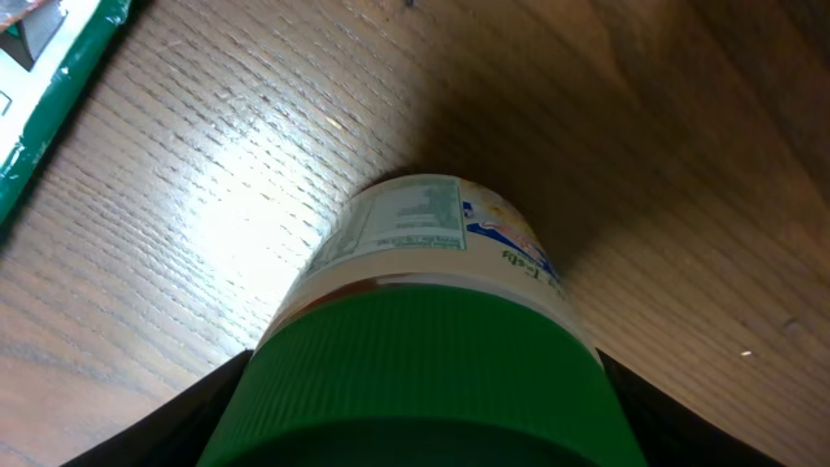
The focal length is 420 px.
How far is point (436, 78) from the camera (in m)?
0.11
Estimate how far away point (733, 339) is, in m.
0.13
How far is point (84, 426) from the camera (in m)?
0.17
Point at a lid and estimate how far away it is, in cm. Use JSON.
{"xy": [413, 358], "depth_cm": 5.8}
